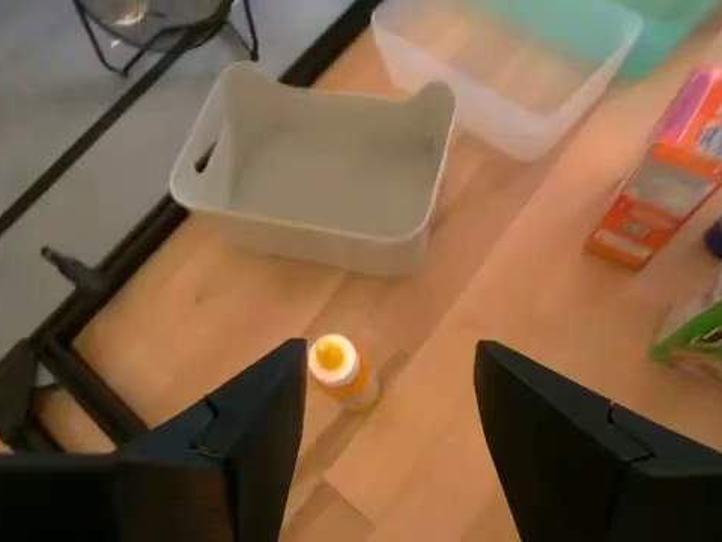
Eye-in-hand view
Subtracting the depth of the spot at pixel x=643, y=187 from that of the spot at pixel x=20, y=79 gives 1584 millimetres.
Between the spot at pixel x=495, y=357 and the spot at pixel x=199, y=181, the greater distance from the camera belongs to the spot at pixel x=199, y=181.
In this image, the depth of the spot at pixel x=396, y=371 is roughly 360 millimetres.
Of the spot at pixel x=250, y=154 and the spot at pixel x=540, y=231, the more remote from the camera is the spot at pixel x=250, y=154.
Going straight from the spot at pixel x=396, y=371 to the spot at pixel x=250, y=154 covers 243 millimetres.
